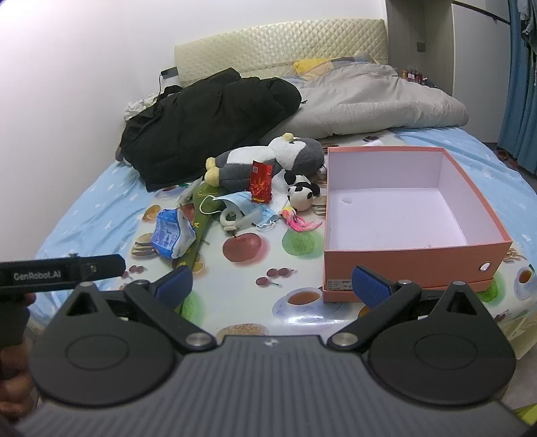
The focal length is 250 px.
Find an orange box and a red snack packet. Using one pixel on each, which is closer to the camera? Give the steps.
Orange box: at (407, 214), depth ≈ 51.1 cm
Red snack packet: at (260, 188), depth ≈ 59.3 cm
Depths: 51.1 < 59.3
Closer to the camera: orange box
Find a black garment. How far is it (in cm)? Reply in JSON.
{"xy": [224, 111], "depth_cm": 77.9}
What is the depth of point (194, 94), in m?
0.84
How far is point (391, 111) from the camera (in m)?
0.81
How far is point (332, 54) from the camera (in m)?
1.71
